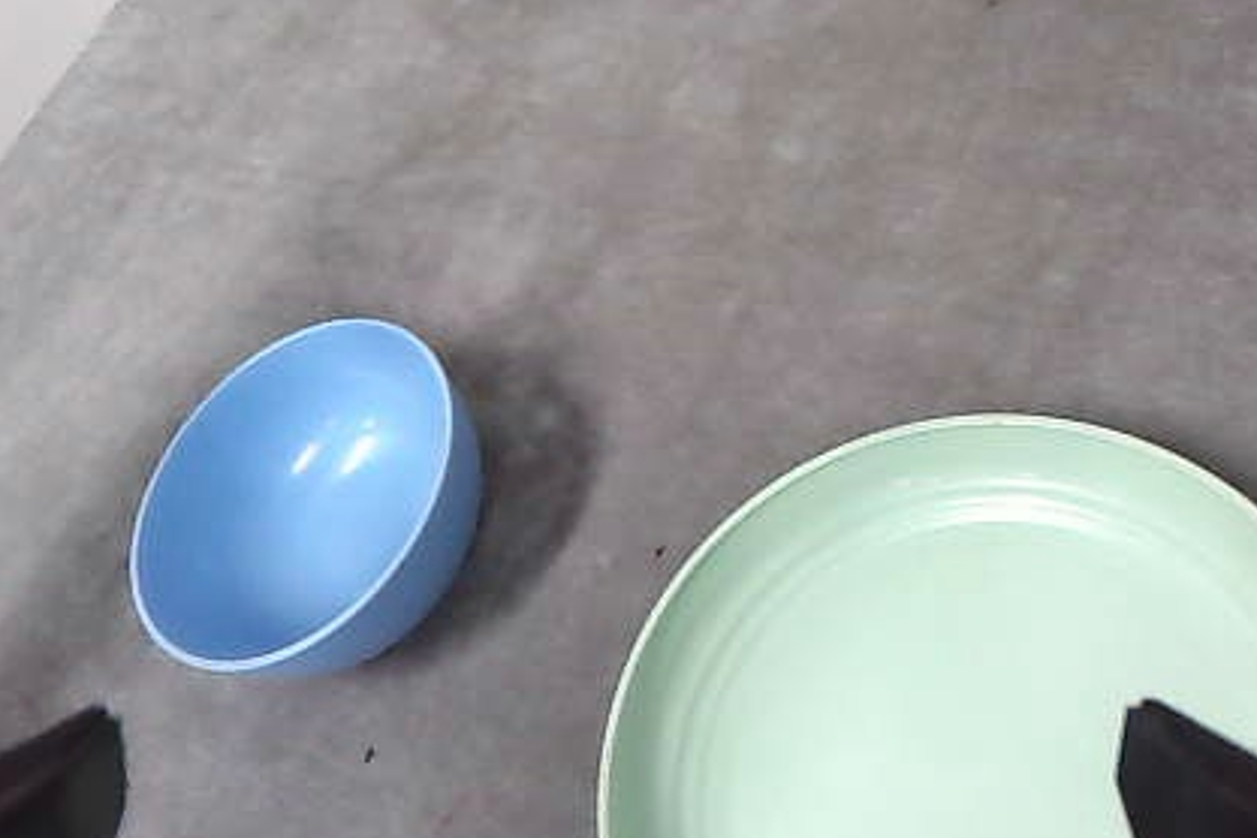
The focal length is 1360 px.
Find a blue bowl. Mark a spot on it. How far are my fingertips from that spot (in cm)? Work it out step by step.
Where the fingertips would meet: pixel (631, 747), depth ≈ 12.3 cm
Blue bowl: pixel (305, 522), depth ≈ 52.4 cm
Ahead = object depth - fingertip depth = 52.4 - 12.3 = 40.1 cm
Right of the fingertips ≈ -12.2 cm
Down from the fingertips ≈ 1.0 cm
Distance = √(ahead² + right² + down²) = √(40.1² + (-12.2)² + 1.0²) = 41.9 cm
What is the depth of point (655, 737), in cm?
39.6
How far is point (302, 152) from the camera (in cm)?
66.9
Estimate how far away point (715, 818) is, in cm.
38.6
